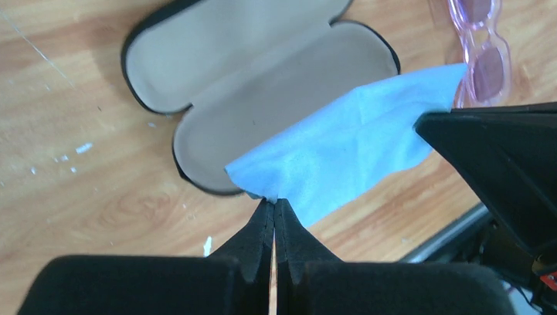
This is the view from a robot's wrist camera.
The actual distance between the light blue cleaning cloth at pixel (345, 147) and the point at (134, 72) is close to 0.123 metres.
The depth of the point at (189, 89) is 0.203 metres.
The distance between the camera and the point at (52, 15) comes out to 0.164 metres.
